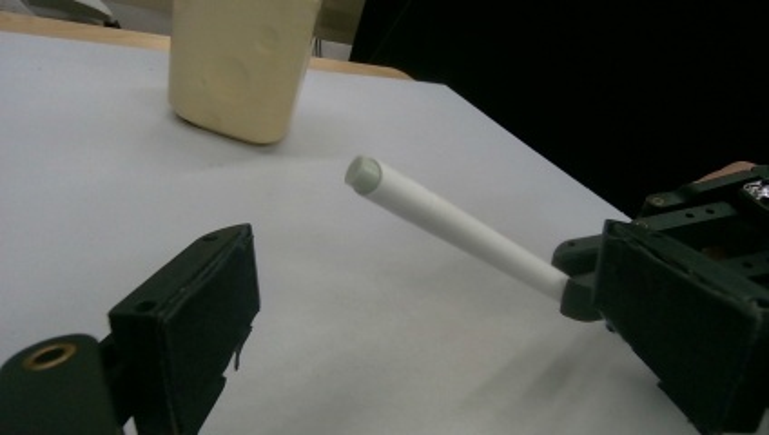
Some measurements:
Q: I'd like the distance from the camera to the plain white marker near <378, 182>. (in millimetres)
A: 126
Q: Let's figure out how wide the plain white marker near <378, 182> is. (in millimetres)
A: 12
